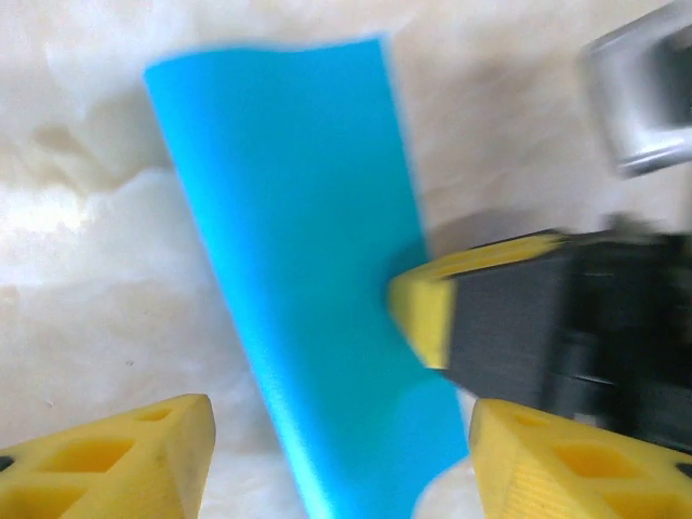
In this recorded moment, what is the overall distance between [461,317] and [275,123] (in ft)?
0.291

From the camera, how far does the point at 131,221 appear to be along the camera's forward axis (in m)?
0.132

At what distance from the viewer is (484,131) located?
183 millimetres

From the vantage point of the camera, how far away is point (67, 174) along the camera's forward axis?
4.84 inches

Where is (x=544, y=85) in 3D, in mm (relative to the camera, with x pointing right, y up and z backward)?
(94, 81, -193)

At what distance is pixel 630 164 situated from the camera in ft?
0.402

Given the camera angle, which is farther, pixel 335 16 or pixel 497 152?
pixel 497 152

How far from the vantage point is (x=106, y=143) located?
0.126m

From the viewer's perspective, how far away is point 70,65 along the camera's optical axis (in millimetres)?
119

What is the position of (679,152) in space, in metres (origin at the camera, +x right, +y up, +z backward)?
(0.089, 0.029, -0.110)

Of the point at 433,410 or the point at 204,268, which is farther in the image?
the point at 433,410

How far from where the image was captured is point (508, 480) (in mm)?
75

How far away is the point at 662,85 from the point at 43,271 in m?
0.178

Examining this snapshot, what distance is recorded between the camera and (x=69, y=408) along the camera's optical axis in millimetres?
134

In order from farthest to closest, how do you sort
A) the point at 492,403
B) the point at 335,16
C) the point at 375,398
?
the point at 375,398
the point at 335,16
the point at 492,403

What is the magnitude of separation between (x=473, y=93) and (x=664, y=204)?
156 millimetres

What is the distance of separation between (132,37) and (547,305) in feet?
0.478

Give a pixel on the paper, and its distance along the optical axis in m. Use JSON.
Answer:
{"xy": [308, 304], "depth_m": 0.157}
